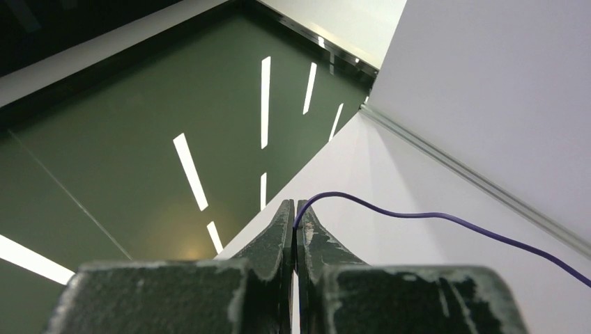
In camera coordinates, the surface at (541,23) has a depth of 601 millimetres.
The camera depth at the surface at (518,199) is 893 millimetres.
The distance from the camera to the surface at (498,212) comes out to 892 millimetres.
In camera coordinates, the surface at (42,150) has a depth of 944 millimetres.
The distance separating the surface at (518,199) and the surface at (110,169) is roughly 1264 millimetres.
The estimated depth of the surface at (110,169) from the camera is 953 millimetres.
